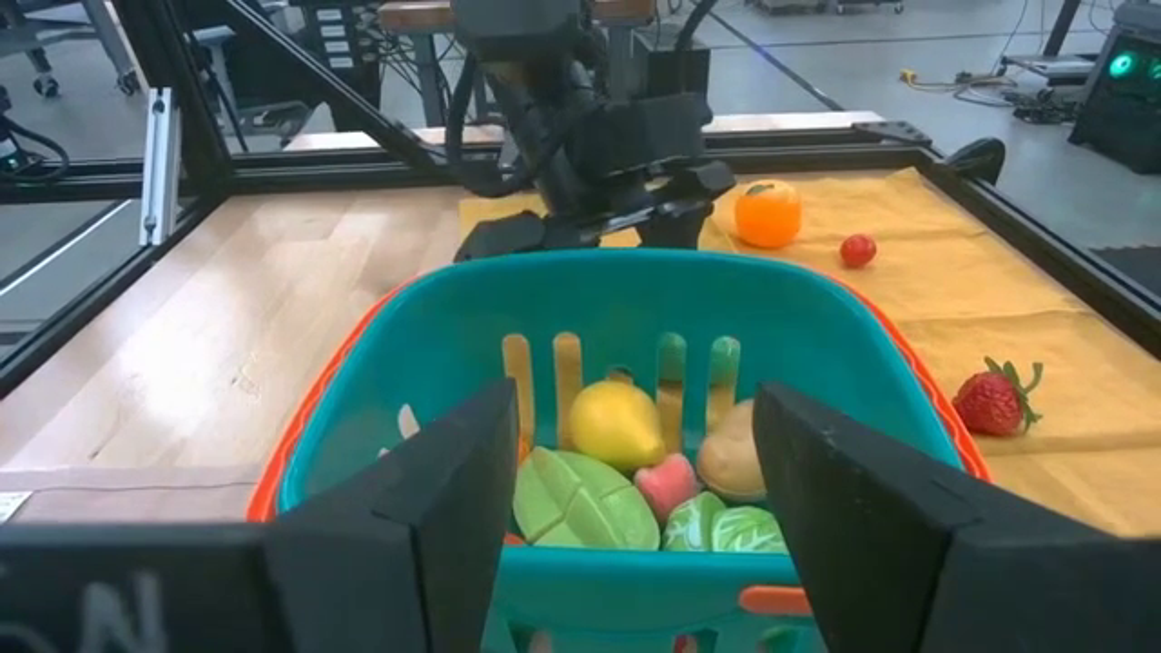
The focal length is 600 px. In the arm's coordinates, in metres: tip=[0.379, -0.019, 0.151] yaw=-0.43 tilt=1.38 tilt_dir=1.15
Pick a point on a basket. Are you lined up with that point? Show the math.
Basket: at (610, 599)
Spot straight below the gripper: below the image
Offset right in the image ≈ -0.005 m
Offset up in the image ≈ 0.012 m
Image right, in the arm's axes = (cos(yaw), sin(yaw)) = (cos(-0.43), sin(-0.43)) = (0.909, -0.417)
Image up, in the arm's axes = (-sin(yaw), cos(yaw)) = (0.417, 0.909)
Move = offset right · image right + offset up · image up = -0.005 · (0.909, -0.417) + 0.012 · (0.417, 0.909) = (0.000, 0.013) m
New position = tip + move = (0.379, -0.019) + (0.000, 0.013) = (0.379, -0.006) m
Distance to move = √(0.000² + 0.013²) = 0.013 m
Lined up (within 0.02 m)? 0.013 < 0.02, so yes
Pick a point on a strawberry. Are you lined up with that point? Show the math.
Strawberry: at (989, 401)
Spot straight below the gripper: below the image
Offset right in the image ≈ 0.202 m
Offset up in the image ≈ 0.163 m
Image right, in the arm's axes = (cos(yaw), sin(yaw)) = (cos(-0.43), sin(-0.43)) = (0.909, -0.417)
Image up, in the arm's axes = (-sin(yaw), cos(yaw)) = (0.417, 0.909)
Move = offset right · image right + offset up · image up = 0.202 · (0.909, -0.417) + 0.163 · (0.417, 0.909) = (0.252, 0.064) m
New position = tip + move = (0.379, -0.019) + (0.252, 0.064) = (0.631, 0.045) m
Distance to move = √(0.252² + 0.064²) = 0.260 m
Lined up (within 0.02 m)? 0.260 ≥ 0.02, so no
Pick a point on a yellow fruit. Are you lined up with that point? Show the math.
Yellow fruit: at (614, 419)
Spot straight below the gripper: below the image
Offset right in the image ≈ 0.002 m
Offset up in the image ≈ 0.132 m
Image right, in the arm's axes = (cos(yaw), sin(yaw)) = (cos(-0.43), sin(-0.43)) = (0.909, -0.417)
Image up, in the arm's axes = (-sin(yaw), cos(yaw)) = (0.417, 0.909)
Move = offset right · image right + offset up · image up = 0.002 · (0.909, -0.417) + 0.132 · (0.417, 0.909) = (0.057, 0.119) m
New position = tip + move = (0.379, -0.019) + (0.057, 0.119) = (0.436, 0.100) m
Distance to move = √(0.057² + 0.119²) = 0.132 m
Lined up (within 0.02 m)? 0.132 ≥ 0.02, so no
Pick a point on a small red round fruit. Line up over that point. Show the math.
Small red round fruit: at (857, 251)
Spot straight below the gripper: below the image
Offset right in the image ≈ 0.195 m
Offset up in the image ≈ 0.329 m
Image right, in the arm's axes = (cos(yaw), sin(yaw)) = (cos(-0.43), sin(-0.43)) = (0.909, -0.417)
Image up, in the arm's axes = (-sin(yaw), cos(yaw)) = (0.417, 0.909)
Move = offset right · image right + offset up · image up = 0.195 · (0.909, -0.417) + 0.329 · (0.417, 0.909) = (0.314, 0.218) m
New position = tip + move = (0.379, -0.019) + (0.314, 0.218) = (0.693, 0.199) m
Distance to move = √(0.314² + 0.218²) = 0.382 m
Lined up to begin with (within 0.02 m)? 0.382 ≥ 0.02, so no
